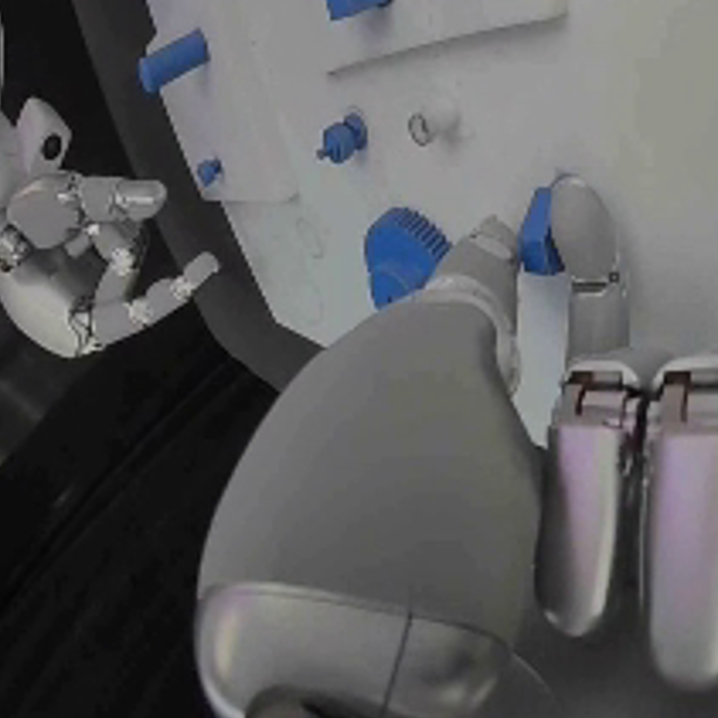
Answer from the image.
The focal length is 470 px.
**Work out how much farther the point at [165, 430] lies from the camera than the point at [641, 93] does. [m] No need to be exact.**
roughly 1.41 m

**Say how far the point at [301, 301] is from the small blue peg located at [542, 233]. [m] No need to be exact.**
roughly 0.26 m

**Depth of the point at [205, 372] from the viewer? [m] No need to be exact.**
roughly 1.56 m

